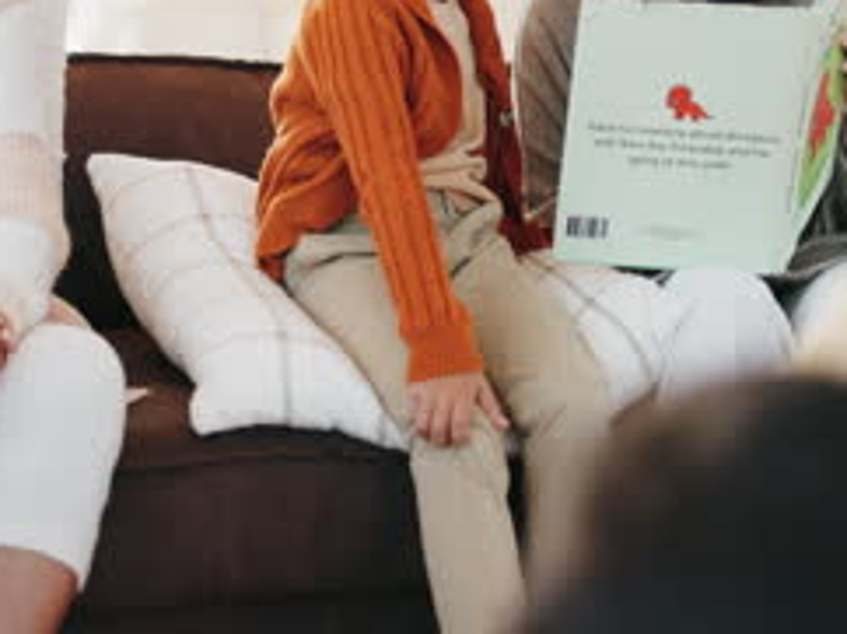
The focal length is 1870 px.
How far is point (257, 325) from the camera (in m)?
1.83
